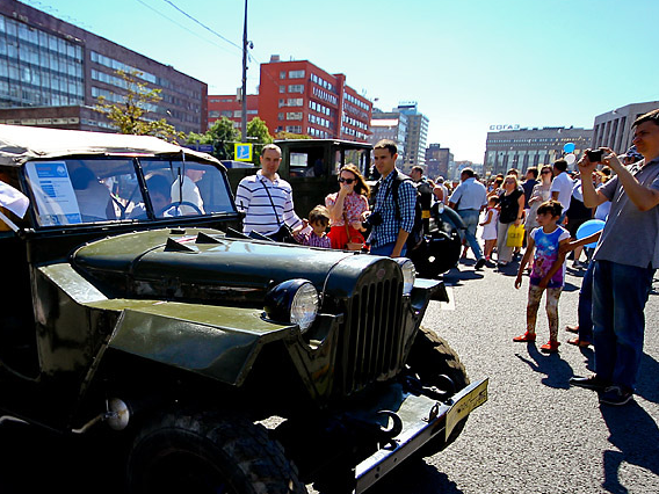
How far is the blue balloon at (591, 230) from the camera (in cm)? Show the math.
Opposite edges: (599, 219), (586, 247)
Real size ≈ 32.1 cm
Size in pixels = √((599 − 586)² + (247 − 219)²) = 31 px
Focal length ≈ 510 px
Distance = focal length × real size / size in pixels = 510 × 32.1 / 31 = 528.1 cm
